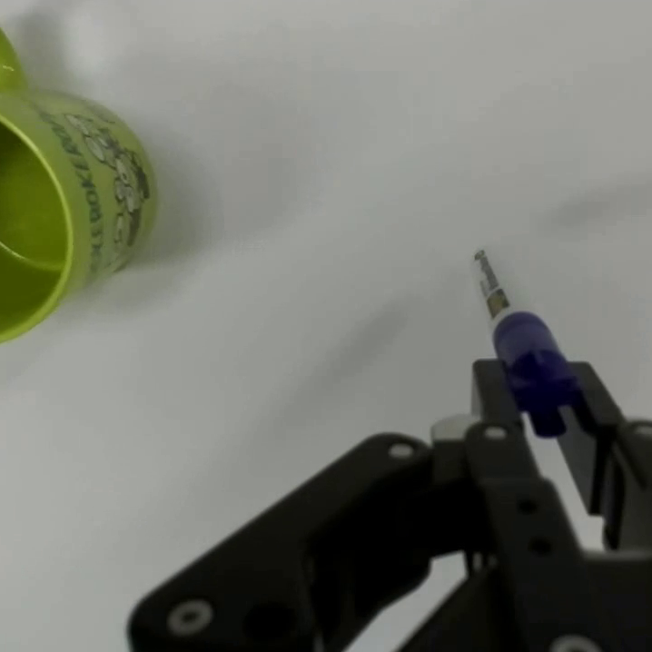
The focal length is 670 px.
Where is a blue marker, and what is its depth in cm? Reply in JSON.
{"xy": [540, 376], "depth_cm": 15.6}
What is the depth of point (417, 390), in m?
0.350
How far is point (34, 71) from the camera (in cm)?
28.7
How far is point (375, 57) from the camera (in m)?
0.298
